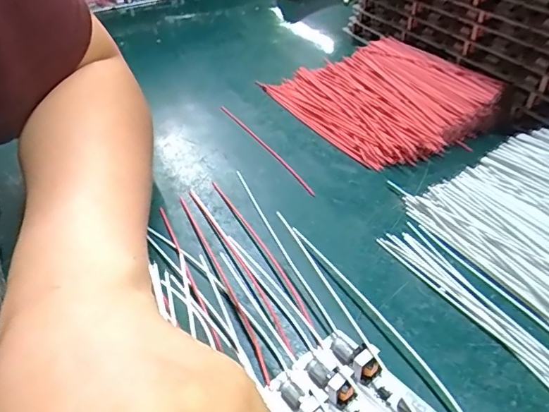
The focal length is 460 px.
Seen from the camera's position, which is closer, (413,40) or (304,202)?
(304,202)

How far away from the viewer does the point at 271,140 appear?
344mm

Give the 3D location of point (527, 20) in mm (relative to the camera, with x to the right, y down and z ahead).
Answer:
(176, -129, 318)

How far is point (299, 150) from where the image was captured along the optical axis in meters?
0.33

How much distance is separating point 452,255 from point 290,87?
0.22 metres

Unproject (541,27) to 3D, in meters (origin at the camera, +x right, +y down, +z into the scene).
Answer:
(0.182, -0.121, 0.311)

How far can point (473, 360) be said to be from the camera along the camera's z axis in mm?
197

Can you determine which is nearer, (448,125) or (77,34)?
(77,34)

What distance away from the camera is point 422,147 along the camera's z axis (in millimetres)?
316

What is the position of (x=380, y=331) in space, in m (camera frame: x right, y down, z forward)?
(0.049, 0.058, 0.210)

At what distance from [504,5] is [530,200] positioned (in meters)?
0.17

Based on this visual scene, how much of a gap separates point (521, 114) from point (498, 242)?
0.14 metres

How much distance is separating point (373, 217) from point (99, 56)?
0.19 meters

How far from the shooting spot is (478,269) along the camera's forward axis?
0.23m

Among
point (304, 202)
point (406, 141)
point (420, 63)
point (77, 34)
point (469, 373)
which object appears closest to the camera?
point (469, 373)

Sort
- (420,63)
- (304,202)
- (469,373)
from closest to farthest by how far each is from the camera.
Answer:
(469,373), (304,202), (420,63)

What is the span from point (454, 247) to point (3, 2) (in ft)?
0.82

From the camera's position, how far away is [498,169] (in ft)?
0.90

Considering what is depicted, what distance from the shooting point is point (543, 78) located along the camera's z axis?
317 mm

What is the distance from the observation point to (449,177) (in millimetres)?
285

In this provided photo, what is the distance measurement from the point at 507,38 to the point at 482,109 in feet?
0.22

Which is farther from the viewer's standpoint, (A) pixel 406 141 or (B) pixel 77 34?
(A) pixel 406 141

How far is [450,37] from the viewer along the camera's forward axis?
384mm
